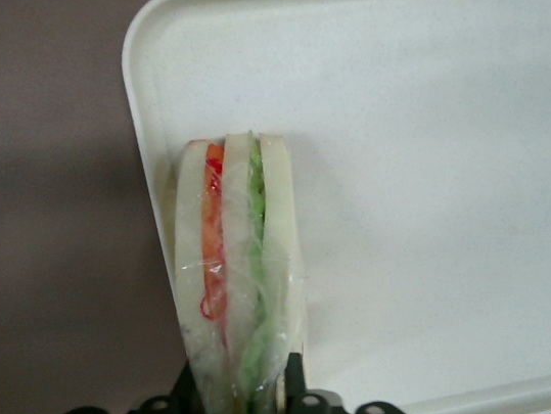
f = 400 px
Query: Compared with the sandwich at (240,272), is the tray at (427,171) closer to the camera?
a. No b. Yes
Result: a
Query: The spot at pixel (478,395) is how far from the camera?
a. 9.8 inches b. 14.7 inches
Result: a
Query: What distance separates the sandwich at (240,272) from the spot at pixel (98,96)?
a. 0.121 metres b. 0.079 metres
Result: a
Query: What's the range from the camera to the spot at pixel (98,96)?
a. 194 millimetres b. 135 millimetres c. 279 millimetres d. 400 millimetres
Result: a
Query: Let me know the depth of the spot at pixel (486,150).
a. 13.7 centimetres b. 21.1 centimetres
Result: b
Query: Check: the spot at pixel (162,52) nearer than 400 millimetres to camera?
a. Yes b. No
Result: a
